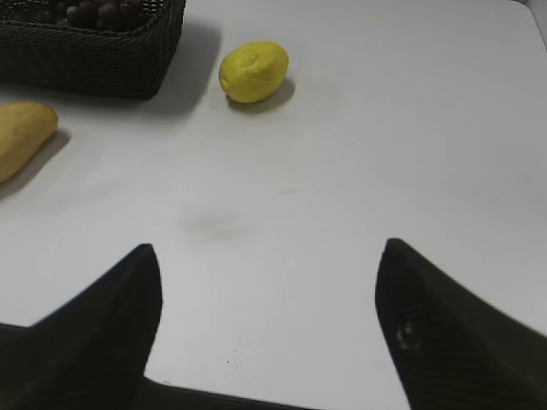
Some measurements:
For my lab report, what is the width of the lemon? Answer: 7.5 centimetres
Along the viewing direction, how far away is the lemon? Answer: 43.7 centimetres
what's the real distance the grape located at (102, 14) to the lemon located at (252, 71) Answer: 19.9 centimetres
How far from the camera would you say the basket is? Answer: 39.9 centimetres
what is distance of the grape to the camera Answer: 48.7 centimetres
